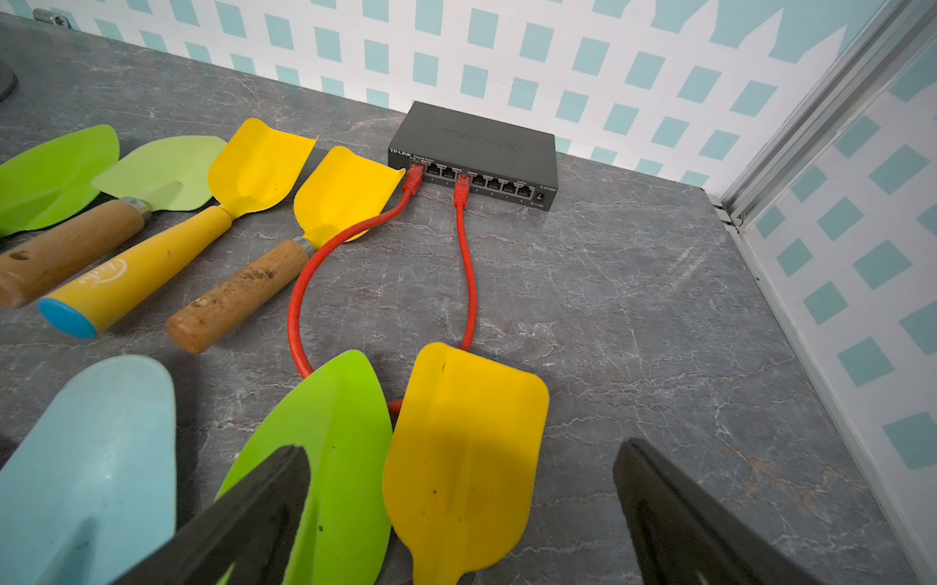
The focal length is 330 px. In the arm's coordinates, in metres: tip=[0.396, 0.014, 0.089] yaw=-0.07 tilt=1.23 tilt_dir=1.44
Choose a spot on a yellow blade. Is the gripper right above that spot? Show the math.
Yellow blade: pixel (471, 405)
Where the gripper would land: (436, 524)
Error right in the image: about 0.016 m
Error up in the image: about 0.050 m
Image right, in the arm's axes = (cos(yaw), sin(yaw)) = (cos(-0.07), sin(-0.07)) = (0.998, -0.070)
Image up, in the arm's axes = (-sin(yaw), cos(yaw)) = (0.070, 0.998)
Move = error right * image right + error up * image up = 0.016 * (0.998, -0.070) + 0.050 * (0.070, 0.998) = (0.019, 0.049) m
Target = tip + move = (0.396, 0.014) + (0.019, 0.049) = (0.415, 0.063) m
Distance to move = sqrt(0.019^2 + 0.049^2) = 0.053 m
Lined up (within 0.02 m)? 0.053 >= 0.02, so no
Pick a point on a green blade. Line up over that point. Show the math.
Green blade: pixel (335, 430)
Where the gripper would land: (436, 524)
Error right in the image: about -0.052 m
Error up in the image: about 0.033 m
Image right, in the arm's axes = (cos(yaw), sin(yaw)) = (cos(-0.07), sin(-0.07)) = (0.998, -0.070)
Image up, in the arm's axes = (-sin(yaw), cos(yaw)) = (0.070, 0.998)
Move = error right * image right + error up * image up = -0.052 * (0.998, -0.070) + 0.033 * (0.070, 0.998) = (-0.050, 0.037) m
Target = tip + move = (0.396, 0.014) + (-0.050, 0.037) = (0.346, 0.051) m
Distance to move = sqrt((-0.050)^2 + 0.037^2) = 0.062 m
Lined up before the move (within 0.02 m)? 0.062 >= 0.02, so no
